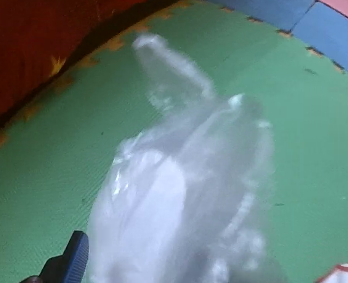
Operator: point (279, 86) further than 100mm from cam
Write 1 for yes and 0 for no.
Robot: 1
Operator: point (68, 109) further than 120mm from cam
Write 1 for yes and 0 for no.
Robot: 1
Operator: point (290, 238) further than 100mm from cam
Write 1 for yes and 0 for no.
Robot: 1
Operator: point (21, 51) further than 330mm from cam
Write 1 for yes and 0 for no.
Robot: 0
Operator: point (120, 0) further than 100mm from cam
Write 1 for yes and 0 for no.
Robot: 1
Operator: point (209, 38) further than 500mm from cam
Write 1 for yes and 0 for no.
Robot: 0
